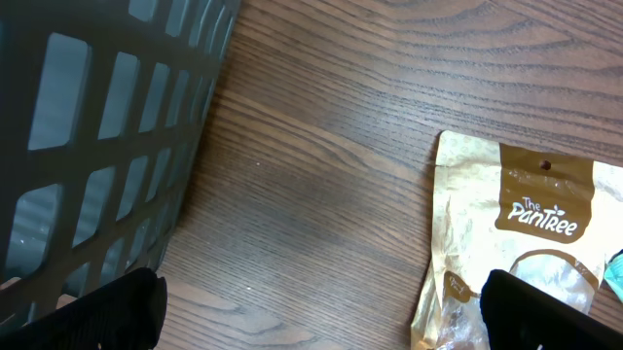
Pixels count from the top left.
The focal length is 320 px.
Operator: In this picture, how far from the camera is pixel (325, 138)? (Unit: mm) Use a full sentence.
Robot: Measured from the camera, pixel (325, 138) is 237 millimetres away.
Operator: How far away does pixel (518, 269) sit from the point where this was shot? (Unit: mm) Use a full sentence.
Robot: The estimated depth of pixel (518, 269) from the camera is 231 millimetres.
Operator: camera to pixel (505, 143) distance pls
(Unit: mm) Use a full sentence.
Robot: Seen from the camera, pixel (505, 143) lies at a depth of 231 millimetres.
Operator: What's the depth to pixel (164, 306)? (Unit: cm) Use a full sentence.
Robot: Along the camera's viewing axis, pixel (164, 306) is 9.8 centimetres out.
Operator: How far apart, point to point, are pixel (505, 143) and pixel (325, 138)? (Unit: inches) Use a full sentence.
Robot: Pixel (325, 138) lies at a distance from pixel (505, 143) of about 5.2 inches.
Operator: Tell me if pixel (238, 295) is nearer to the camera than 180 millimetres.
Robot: nope
